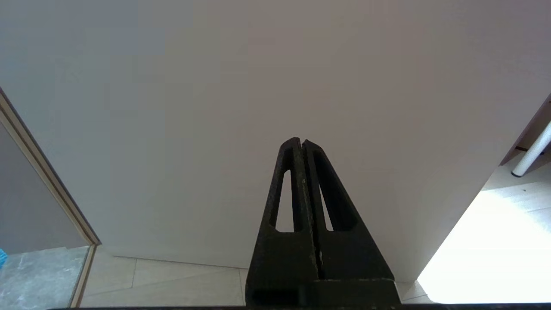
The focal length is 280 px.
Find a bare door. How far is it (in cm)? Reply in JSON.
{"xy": [275, 86], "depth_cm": 45.8}
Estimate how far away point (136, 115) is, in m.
0.521
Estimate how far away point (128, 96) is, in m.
0.496
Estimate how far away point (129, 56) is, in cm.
44.5
